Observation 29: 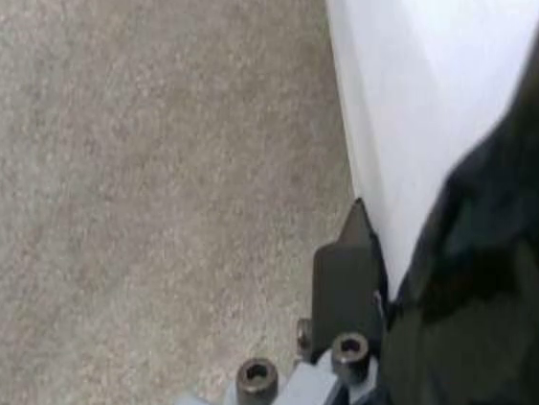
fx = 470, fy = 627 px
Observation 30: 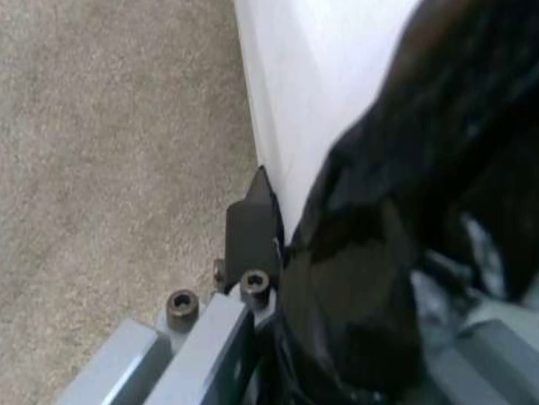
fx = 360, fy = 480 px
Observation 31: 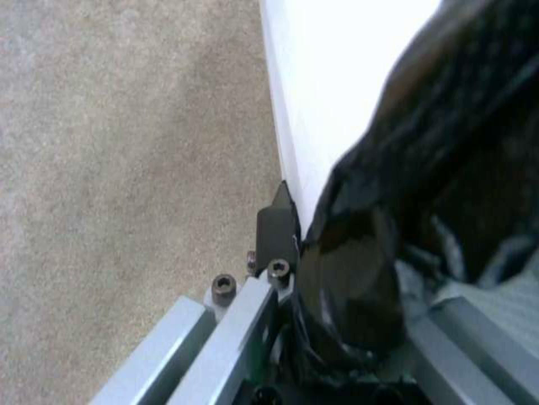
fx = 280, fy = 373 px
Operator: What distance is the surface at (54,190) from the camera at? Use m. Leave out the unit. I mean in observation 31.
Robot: 0.281
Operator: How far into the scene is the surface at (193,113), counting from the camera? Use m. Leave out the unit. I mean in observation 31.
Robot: 0.336
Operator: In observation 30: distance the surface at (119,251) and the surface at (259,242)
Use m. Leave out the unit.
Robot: 0.182
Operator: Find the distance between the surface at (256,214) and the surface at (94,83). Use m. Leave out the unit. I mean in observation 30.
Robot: 0.189
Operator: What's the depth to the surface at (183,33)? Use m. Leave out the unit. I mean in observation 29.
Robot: 0.292
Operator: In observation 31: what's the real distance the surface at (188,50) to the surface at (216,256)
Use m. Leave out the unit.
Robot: 0.197
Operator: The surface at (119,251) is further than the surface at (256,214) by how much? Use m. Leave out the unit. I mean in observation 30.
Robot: 0.138
